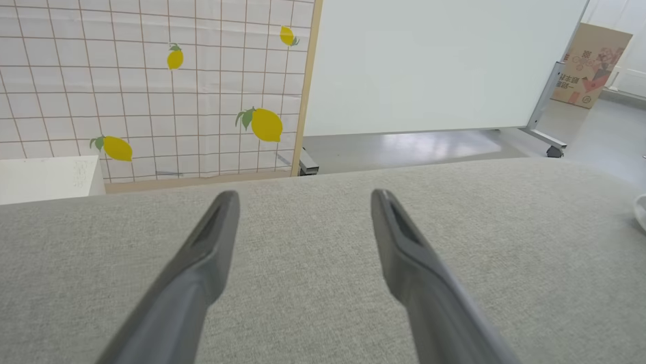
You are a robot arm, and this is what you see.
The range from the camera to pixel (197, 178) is 80.7 cm.
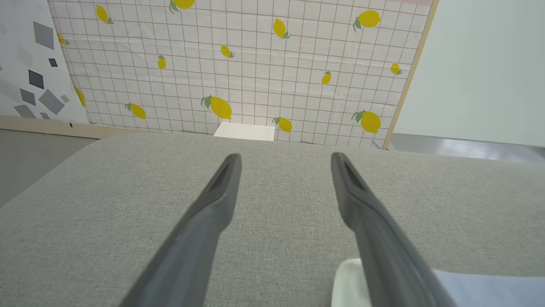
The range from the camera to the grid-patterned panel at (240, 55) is 77.0 cm.
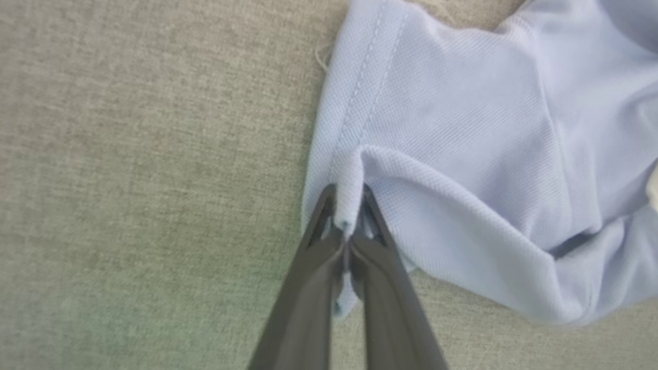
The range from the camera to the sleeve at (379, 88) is 11.1 cm.
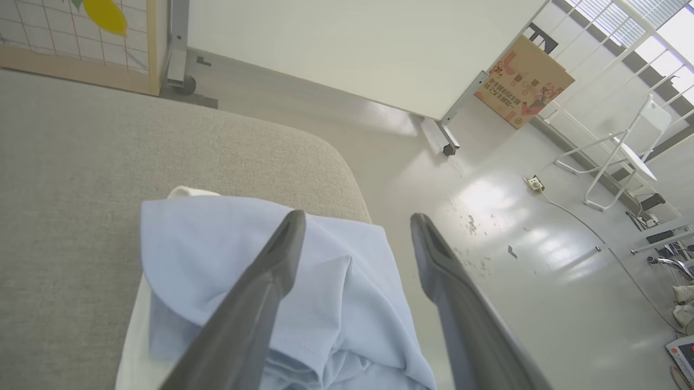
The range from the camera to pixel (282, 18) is 82.1 cm.
